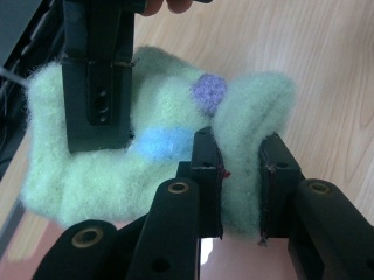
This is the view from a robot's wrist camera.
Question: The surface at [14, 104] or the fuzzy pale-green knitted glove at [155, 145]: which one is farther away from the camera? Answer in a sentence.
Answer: The surface at [14, 104], it's more distant.

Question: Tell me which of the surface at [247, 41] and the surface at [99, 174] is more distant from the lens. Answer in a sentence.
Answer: I think the surface at [247, 41].

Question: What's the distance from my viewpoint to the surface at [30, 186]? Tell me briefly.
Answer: Depth: 9.2 cm.

